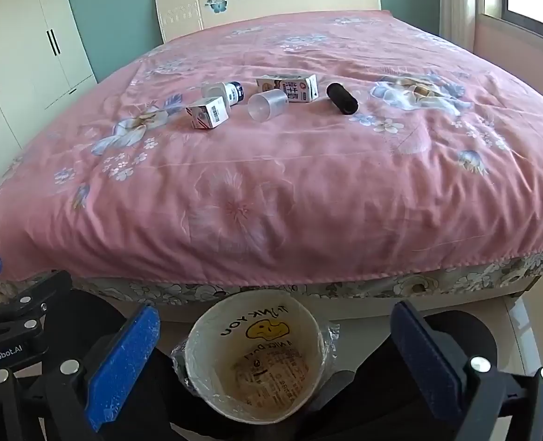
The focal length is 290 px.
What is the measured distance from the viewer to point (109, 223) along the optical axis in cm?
38.7

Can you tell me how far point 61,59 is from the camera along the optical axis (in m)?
1.721

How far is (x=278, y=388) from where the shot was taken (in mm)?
629

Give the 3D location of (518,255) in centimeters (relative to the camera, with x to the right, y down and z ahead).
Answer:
(41.8, 5.6, 34.5)

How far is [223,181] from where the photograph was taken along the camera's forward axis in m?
0.370

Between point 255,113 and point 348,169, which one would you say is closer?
point 348,169

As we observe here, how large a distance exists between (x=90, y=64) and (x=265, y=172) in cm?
294.8

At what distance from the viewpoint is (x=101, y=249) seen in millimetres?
394

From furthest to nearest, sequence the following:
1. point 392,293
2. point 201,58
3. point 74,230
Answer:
1. point 201,58
2. point 392,293
3. point 74,230

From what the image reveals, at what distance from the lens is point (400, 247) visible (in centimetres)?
35.1

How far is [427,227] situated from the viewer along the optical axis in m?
0.330

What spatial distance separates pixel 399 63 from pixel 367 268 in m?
0.578

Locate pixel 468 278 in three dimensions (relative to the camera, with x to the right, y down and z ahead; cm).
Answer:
(33.9, 9.7, 39.9)

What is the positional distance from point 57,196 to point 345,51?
868 mm

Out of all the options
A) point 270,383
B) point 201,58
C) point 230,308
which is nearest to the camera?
point 230,308

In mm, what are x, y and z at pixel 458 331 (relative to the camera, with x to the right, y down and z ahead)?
(211, 124, 254)

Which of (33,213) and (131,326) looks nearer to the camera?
(131,326)

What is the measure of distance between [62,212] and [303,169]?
409 millimetres

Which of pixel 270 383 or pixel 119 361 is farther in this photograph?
pixel 270 383

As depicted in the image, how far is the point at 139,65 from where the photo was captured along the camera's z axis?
1.330 meters

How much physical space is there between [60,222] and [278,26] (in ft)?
5.266

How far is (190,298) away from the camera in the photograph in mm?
515

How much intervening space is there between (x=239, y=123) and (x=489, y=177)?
0.403 m
